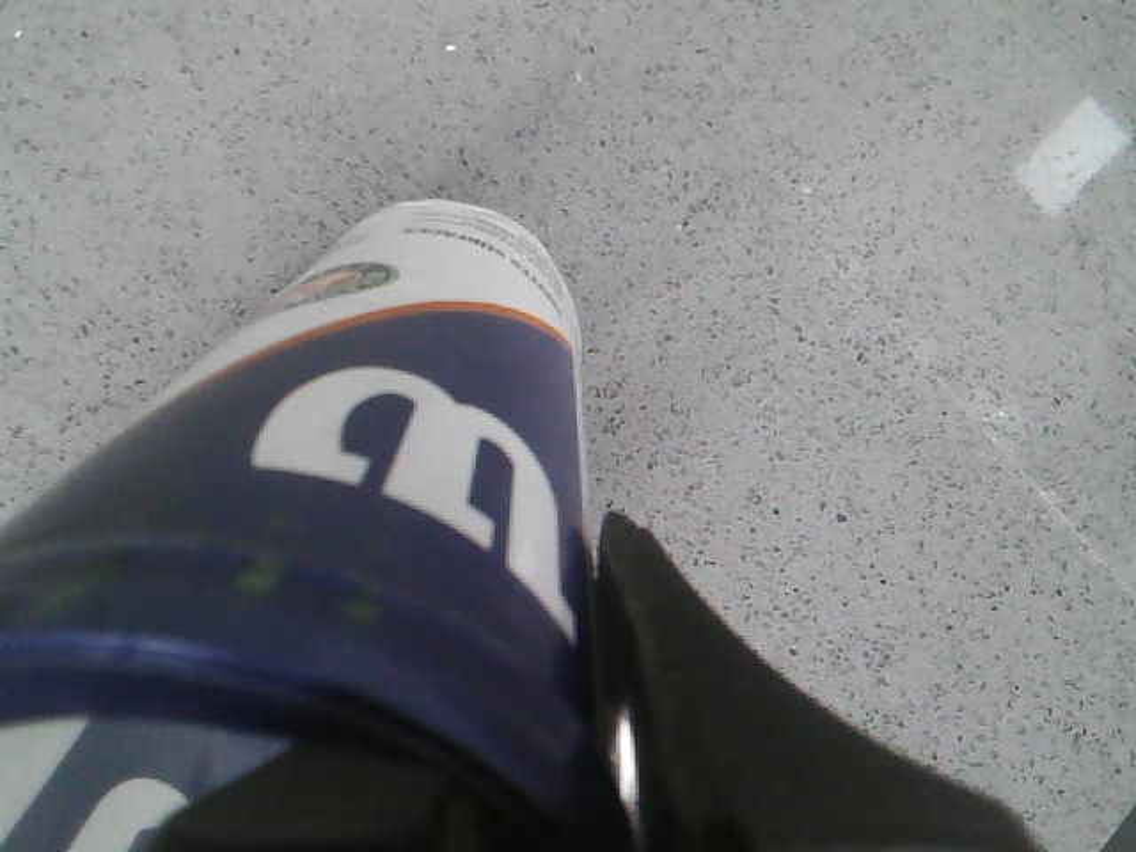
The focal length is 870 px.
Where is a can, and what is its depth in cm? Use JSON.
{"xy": [329, 540], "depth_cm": 8.3}
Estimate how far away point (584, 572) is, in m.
0.110
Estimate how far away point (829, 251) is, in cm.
30.7
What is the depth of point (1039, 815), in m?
0.290
